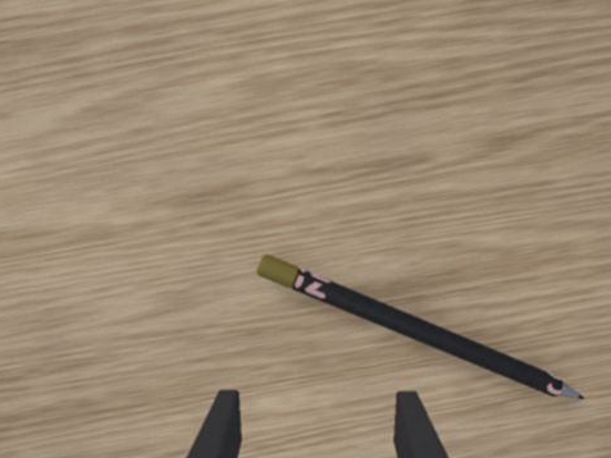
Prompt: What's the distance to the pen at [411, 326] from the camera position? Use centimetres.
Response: It's about 15.0cm away.

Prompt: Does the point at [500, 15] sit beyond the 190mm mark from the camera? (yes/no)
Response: no

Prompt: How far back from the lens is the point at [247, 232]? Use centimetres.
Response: That's 14.9cm.

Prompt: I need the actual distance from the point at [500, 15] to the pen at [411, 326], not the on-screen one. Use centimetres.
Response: Straight line: 10.7cm.

